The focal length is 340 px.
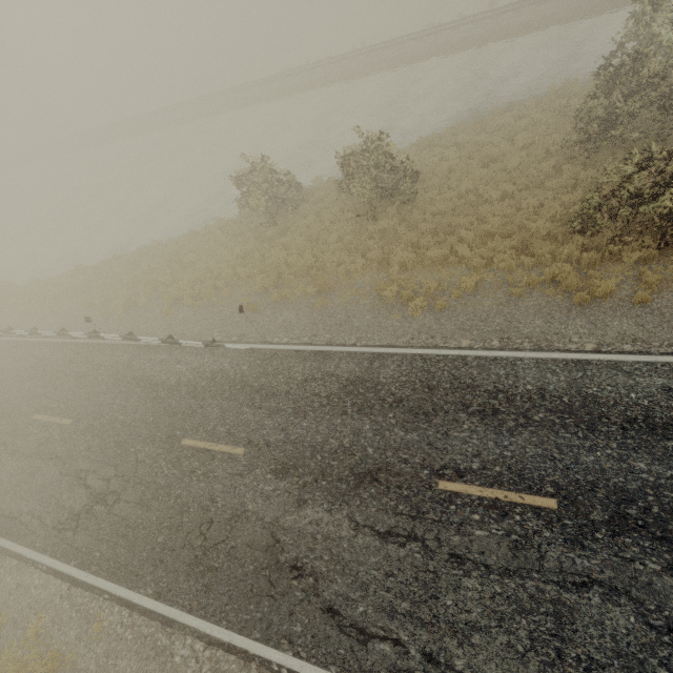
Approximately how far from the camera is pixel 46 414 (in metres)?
12.6

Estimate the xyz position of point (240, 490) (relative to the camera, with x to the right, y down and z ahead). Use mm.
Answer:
(-2475, 3963, 8656)

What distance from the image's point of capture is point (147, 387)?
12.0 m

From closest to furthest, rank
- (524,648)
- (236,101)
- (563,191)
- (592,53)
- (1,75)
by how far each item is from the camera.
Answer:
(524,648)
(563,191)
(592,53)
(236,101)
(1,75)

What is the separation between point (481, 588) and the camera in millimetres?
6199

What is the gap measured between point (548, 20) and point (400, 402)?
30.6 m

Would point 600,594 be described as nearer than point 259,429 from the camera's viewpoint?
Yes

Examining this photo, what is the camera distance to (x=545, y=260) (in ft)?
35.4

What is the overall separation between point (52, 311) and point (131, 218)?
32.5 feet

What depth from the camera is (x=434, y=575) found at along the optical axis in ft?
21.3

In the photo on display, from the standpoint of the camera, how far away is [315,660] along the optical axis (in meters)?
6.31

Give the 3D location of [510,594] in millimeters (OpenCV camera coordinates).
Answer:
(3121, 4630, 6035)

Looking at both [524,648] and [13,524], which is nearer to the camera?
[524,648]

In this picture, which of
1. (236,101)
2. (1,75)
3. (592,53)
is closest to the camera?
(592,53)

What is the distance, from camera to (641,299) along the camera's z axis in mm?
8906

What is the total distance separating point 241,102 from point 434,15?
854 inches

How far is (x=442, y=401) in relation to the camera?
339 inches

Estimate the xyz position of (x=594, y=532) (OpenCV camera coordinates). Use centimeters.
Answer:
(476, 362, 620)

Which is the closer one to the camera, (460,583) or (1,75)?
(460,583)
